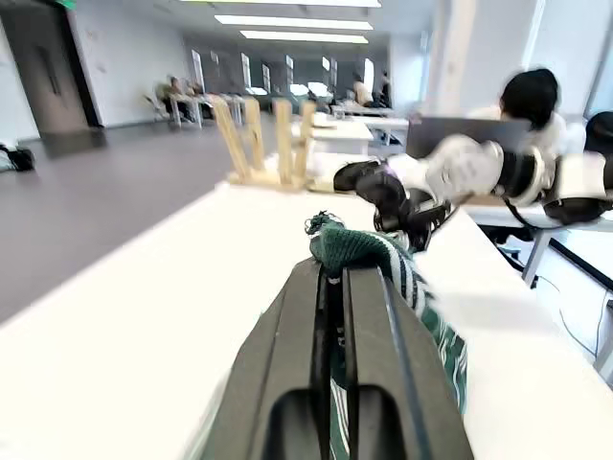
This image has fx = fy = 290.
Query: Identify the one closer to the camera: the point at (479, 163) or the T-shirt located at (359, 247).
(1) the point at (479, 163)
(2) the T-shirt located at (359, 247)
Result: (2) the T-shirt located at (359, 247)
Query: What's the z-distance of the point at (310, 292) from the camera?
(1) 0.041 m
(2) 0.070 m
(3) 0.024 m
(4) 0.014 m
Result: (2) 0.070 m
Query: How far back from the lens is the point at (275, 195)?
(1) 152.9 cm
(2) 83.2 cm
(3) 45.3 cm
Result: (2) 83.2 cm
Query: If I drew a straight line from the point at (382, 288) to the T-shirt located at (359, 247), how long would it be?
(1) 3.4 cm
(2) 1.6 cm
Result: (2) 1.6 cm
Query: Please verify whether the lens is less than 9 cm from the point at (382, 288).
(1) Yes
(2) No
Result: (1) Yes
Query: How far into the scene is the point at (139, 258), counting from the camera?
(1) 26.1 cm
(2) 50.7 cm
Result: (2) 50.7 cm
